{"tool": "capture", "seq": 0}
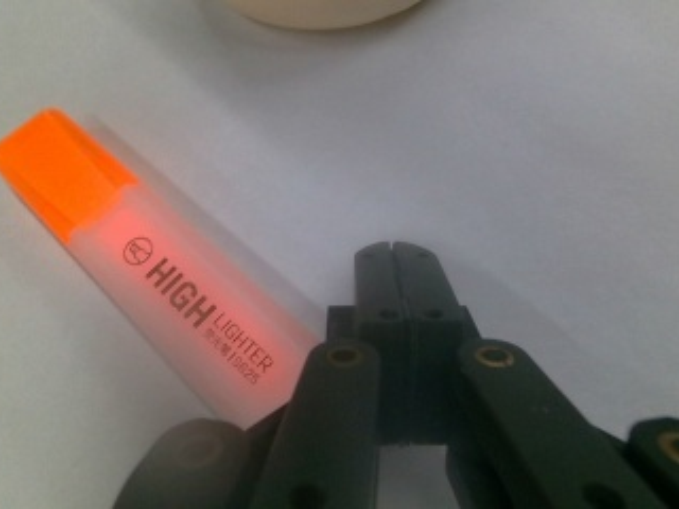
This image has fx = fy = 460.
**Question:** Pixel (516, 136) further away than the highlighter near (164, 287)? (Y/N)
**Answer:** Y

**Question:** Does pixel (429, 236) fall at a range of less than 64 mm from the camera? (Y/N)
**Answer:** N

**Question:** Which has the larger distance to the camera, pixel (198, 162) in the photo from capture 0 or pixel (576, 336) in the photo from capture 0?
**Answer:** pixel (198, 162) in the photo from capture 0

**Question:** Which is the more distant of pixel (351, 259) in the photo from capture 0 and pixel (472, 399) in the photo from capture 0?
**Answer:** pixel (351, 259) in the photo from capture 0

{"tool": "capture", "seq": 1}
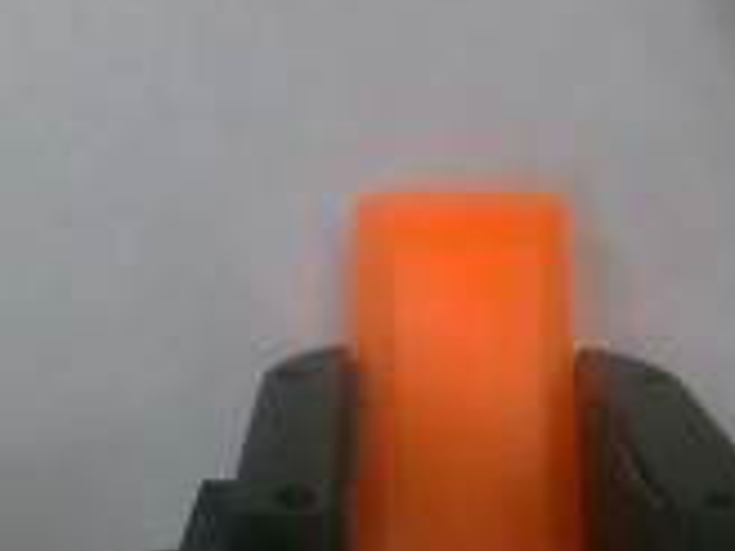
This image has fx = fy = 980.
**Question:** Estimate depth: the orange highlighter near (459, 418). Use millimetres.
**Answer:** 82

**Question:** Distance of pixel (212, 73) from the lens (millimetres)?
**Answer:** 127

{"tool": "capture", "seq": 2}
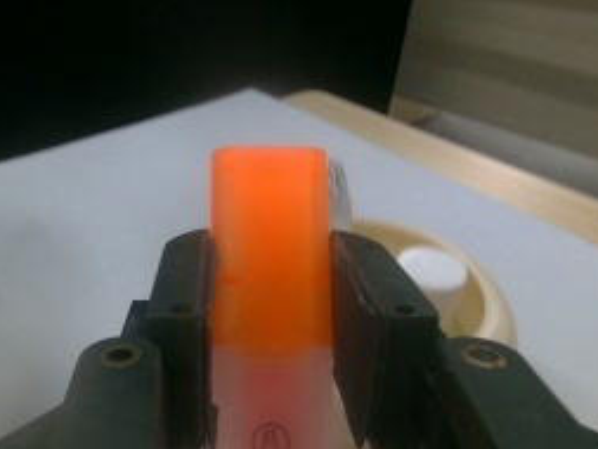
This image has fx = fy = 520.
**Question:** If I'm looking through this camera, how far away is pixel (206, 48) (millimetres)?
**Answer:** 970

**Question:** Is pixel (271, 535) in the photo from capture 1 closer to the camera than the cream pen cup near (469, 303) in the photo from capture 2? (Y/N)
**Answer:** Y

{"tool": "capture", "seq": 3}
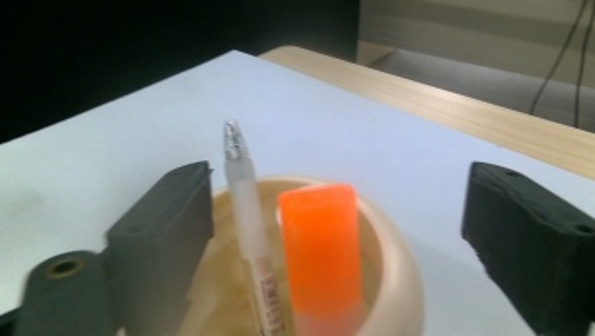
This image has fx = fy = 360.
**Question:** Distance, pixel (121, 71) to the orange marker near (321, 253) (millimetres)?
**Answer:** 806

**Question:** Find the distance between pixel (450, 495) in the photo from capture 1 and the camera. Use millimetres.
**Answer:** 80

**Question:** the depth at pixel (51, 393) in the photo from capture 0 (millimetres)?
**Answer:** 110

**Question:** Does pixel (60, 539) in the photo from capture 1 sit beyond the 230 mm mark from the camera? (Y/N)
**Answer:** N

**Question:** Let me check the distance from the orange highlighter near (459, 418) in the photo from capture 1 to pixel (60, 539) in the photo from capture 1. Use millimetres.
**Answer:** 55

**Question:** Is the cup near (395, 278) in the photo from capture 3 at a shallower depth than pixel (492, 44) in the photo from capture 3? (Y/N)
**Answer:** Y

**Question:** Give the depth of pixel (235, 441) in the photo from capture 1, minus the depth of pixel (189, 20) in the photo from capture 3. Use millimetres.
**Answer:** -724

